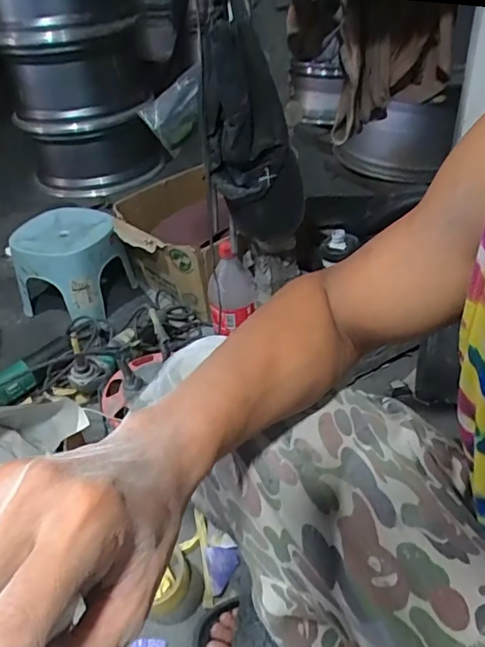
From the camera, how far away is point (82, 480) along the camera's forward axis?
0.650 ft

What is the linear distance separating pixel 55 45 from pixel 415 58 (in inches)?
41.17

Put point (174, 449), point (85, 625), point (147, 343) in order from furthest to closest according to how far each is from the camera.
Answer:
point (147, 343), point (174, 449), point (85, 625)

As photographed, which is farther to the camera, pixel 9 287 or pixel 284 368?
pixel 9 287

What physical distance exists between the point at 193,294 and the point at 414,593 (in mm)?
927

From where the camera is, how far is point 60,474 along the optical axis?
0.648 ft

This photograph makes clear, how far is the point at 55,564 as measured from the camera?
17.0cm

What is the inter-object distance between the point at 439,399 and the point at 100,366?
0.668 m

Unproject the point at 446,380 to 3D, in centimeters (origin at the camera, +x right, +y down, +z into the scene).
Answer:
(38.9, 10.8, 96.8)

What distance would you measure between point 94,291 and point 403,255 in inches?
38.21

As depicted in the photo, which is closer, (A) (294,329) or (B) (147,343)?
(A) (294,329)

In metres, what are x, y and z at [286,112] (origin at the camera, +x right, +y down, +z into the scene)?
(0.055, -0.264, 0.636)

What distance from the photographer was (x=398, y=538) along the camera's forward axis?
0.333 m

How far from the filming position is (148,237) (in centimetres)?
113.1

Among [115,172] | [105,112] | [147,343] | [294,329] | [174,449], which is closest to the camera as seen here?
[174,449]

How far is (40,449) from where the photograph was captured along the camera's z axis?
825 mm

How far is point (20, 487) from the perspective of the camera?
191mm

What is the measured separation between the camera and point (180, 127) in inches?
28.43

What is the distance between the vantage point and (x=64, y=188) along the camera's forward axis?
182.4 centimetres

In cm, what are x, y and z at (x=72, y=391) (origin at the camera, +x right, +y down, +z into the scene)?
(-35.3, 14.2, 105.6)

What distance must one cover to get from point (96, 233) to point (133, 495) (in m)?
1.034

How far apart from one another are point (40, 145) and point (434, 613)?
5.880ft

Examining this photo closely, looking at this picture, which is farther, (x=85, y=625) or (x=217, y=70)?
(x=217, y=70)
